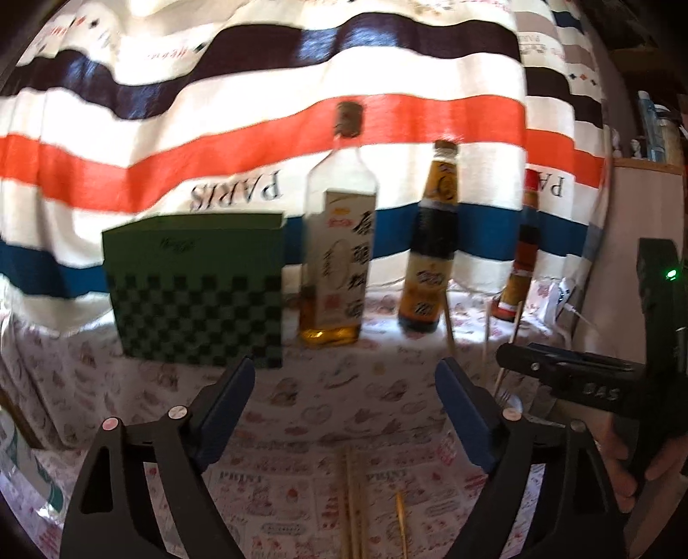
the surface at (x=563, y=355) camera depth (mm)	119
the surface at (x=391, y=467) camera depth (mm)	273
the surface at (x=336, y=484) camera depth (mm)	245
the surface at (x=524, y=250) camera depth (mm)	342
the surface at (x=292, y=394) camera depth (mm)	265
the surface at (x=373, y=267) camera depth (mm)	336
